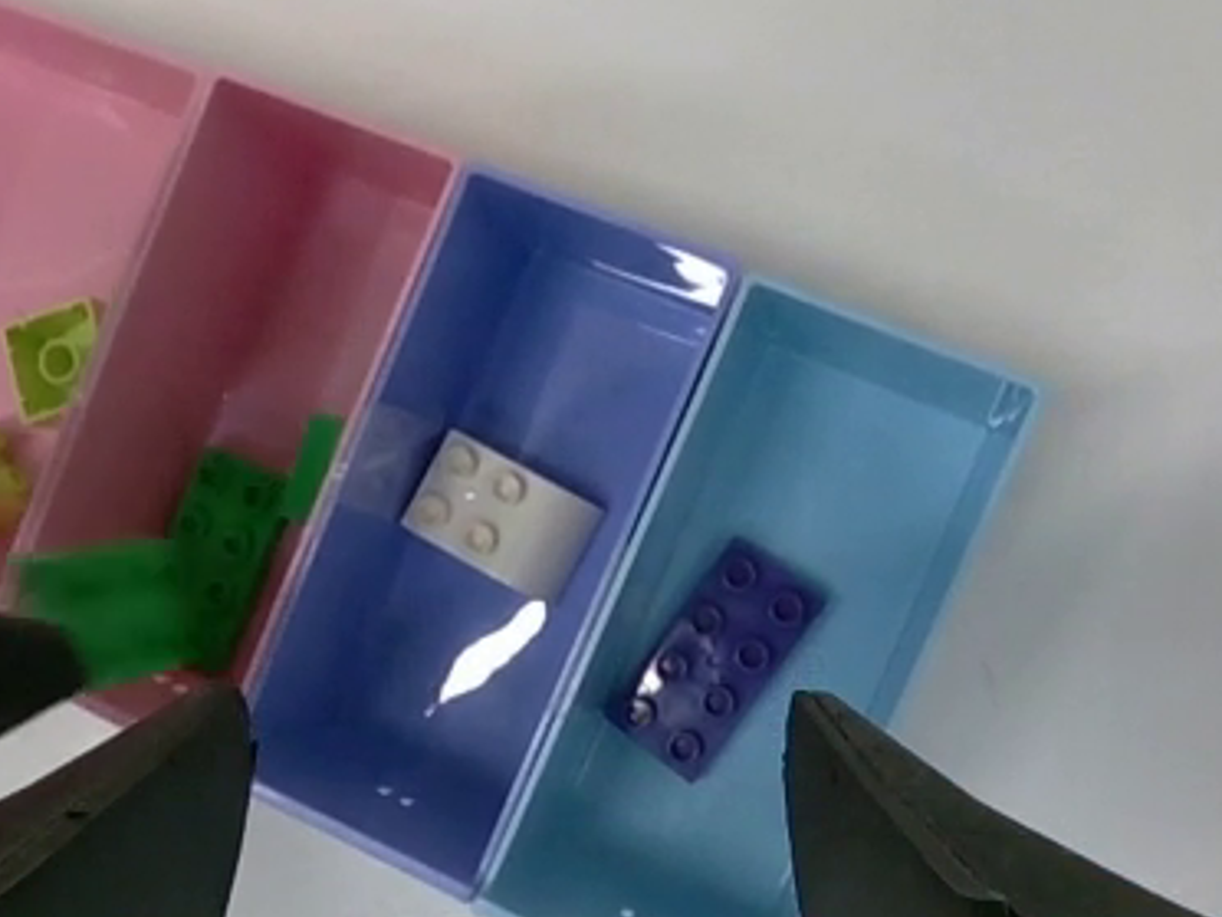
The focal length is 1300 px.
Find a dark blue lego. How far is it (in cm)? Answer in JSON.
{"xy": [747, 612], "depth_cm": 36.3}
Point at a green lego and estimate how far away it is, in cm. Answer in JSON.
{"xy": [113, 596], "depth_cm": 27.5}
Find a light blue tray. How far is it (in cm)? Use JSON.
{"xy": [842, 442], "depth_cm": 36.7}
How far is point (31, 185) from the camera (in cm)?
42.2
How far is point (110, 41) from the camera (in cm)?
35.5
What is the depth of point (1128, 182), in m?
0.357
